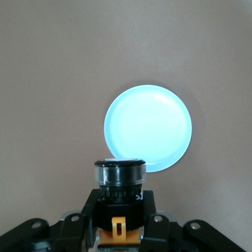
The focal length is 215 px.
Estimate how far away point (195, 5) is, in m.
0.43
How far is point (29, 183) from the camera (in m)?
0.52
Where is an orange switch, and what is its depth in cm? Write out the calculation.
Position in the image: (120, 184)
Edges: (98, 208), (142, 208)
Span in pixels = 142 - 98 = 44 px
Actual span: about 2.8 cm
Depth = focal length * actual span / span in pixels = 215 * 2.8 / 44 = 13.7 cm
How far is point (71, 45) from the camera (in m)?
0.48
